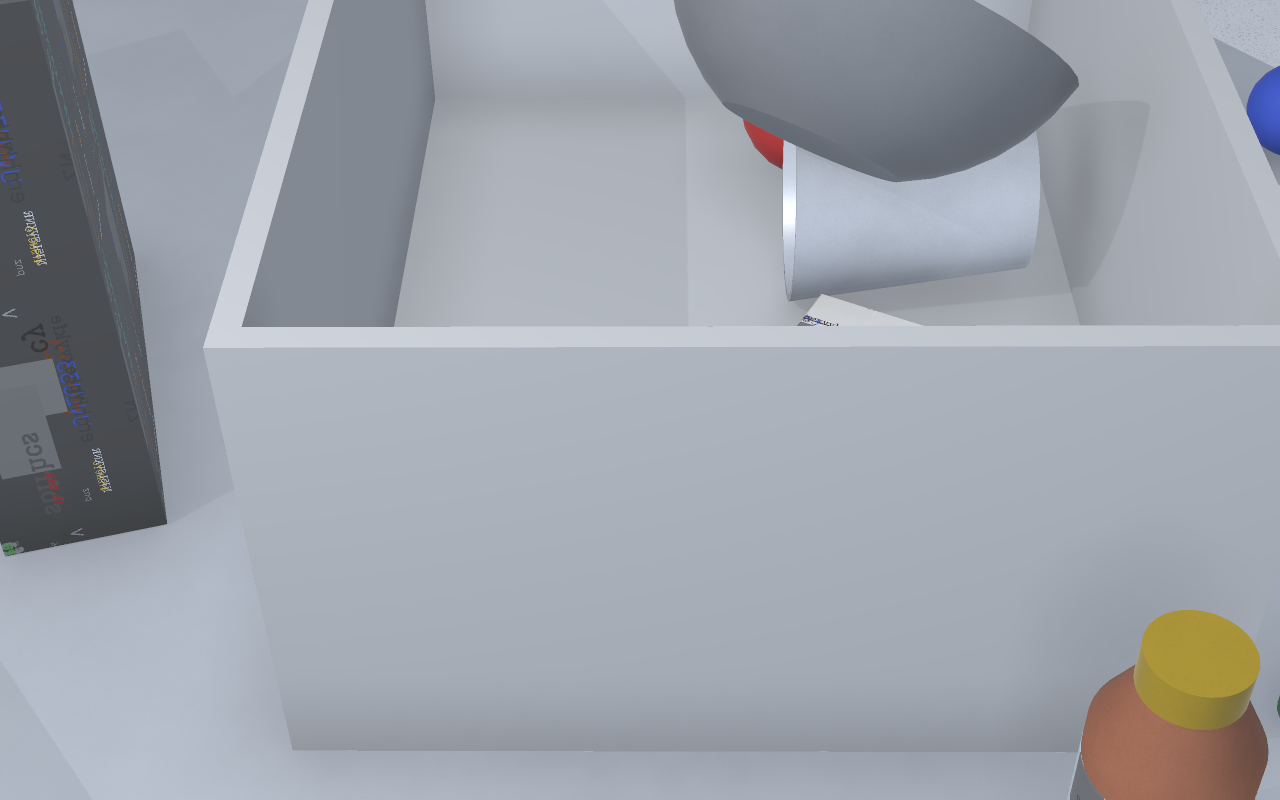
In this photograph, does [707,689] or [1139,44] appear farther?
[1139,44]

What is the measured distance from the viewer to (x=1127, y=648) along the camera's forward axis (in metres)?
0.550

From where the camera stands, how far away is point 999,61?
584mm

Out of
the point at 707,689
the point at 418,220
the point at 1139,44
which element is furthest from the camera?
the point at 418,220

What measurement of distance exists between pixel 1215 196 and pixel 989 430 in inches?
5.02

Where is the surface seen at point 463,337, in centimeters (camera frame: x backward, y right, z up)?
(-47.8, -4.7, 1.7)

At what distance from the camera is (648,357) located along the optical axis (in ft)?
1.563

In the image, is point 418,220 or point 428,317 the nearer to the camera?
point 428,317

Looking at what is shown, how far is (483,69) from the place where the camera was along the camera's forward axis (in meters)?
0.869

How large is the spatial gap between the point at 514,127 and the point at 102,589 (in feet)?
1.055

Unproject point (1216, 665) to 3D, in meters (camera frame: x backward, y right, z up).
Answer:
(-0.467, 0.149, -0.069)

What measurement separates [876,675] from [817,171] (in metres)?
0.220

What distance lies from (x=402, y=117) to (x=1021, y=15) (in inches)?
11.64

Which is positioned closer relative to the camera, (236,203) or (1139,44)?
(1139,44)

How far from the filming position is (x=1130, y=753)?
1.571 feet

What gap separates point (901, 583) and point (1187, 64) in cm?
20.0

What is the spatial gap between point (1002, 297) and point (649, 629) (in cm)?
28.1

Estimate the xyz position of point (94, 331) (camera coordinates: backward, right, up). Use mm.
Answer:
(-603, -182, 23)

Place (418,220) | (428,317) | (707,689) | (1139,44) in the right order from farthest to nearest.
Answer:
(418,220) > (428,317) > (1139,44) > (707,689)

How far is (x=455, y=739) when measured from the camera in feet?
1.914

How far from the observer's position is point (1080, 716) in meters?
0.572

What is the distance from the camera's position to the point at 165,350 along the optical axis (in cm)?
74.3

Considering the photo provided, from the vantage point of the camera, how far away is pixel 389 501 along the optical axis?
513 millimetres
